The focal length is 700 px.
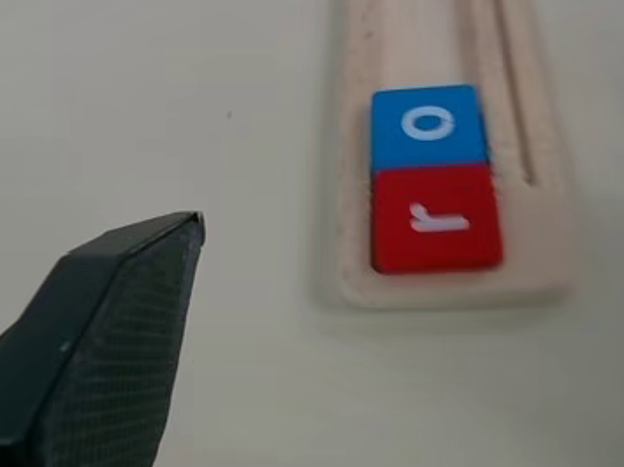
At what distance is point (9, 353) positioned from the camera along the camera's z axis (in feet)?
0.22

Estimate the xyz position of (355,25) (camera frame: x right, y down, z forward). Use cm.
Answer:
(1.5, -7.2, 23.5)

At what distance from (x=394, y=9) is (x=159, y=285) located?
0.18 metres

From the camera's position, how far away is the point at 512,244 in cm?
16.9

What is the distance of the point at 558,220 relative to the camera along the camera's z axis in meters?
0.17

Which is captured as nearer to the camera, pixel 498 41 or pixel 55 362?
pixel 55 362

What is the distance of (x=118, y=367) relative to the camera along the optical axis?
7.5cm

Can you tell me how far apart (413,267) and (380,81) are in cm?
7.3

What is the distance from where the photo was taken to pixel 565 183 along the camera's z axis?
0.583 ft

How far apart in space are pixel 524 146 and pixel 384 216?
48 millimetres

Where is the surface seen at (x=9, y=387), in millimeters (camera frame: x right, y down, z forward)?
(-26, 13, 63)

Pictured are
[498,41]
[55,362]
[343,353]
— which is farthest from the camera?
[498,41]

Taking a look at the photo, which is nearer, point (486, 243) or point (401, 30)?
point (486, 243)

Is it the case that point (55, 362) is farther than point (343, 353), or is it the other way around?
point (343, 353)

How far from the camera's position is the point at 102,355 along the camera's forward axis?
71 millimetres

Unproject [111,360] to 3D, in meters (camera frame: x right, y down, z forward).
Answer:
(-0.020, 0.013, 0.073)

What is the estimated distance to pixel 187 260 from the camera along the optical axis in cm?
9.8

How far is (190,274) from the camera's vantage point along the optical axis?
101mm

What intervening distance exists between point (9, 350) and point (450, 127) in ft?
0.47

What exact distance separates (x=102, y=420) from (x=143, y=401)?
0.035 feet

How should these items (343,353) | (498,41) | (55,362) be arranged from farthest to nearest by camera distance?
(498,41) → (343,353) → (55,362)

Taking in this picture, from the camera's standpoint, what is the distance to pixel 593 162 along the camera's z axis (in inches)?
7.10
